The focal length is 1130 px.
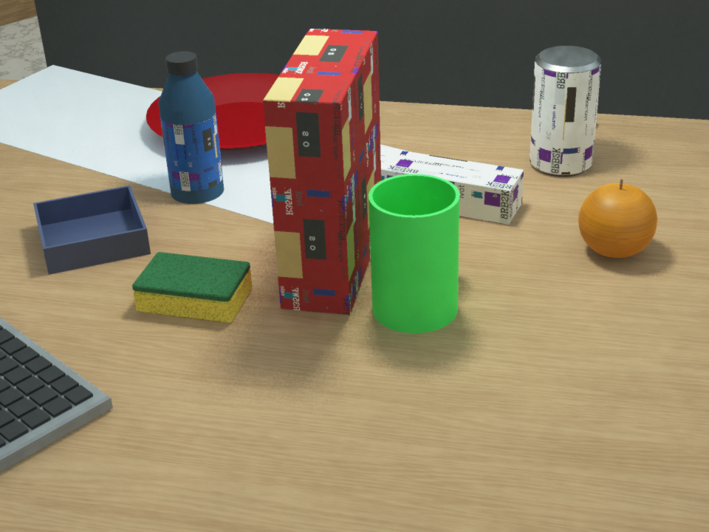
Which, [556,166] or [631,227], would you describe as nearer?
[631,227]

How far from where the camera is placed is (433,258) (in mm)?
914

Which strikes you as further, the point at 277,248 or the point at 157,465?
the point at 277,248

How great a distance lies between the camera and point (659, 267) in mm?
1024

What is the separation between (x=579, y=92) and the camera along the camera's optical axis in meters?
1.124

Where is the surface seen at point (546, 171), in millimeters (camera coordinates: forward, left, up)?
(1177, -200, 99)

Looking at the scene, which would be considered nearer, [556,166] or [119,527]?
[119,527]

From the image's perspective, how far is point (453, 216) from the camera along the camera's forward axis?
909 mm

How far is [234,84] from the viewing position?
4.515ft

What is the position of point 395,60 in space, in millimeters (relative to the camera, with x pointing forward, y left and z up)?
(1652, -60, 302)

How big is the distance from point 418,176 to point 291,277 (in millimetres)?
138

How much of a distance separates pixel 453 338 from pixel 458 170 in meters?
0.233

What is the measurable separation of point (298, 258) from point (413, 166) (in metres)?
0.221

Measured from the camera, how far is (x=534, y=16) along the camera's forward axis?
1573 mm

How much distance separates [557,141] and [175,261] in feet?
1.362

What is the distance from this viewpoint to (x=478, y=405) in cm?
86.6

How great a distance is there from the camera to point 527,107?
1.646m
